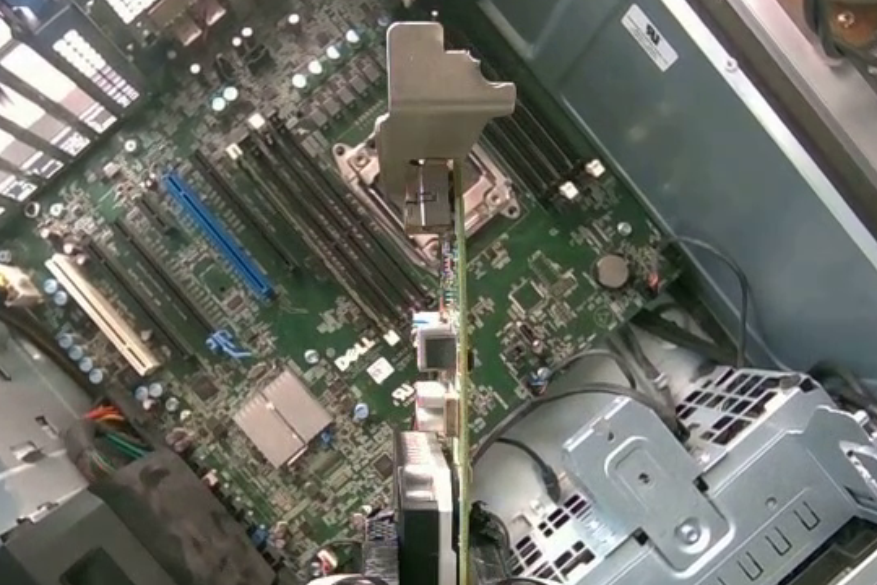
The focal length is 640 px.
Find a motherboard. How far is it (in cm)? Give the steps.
Location: (229, 275)
Endpoints: (164, 52), (483, 434)
Span in pixels = sqrt((483 - 164)**2 + (434 - 52)**2) = 498 px
Physical span ~ 29.3 cm
Distance = focal length * physical span / span in pixels = 640 * 29.3 / 498 = 37.7 cm
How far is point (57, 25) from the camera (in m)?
0.275
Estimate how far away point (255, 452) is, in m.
0.385
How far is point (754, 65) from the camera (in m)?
0.239
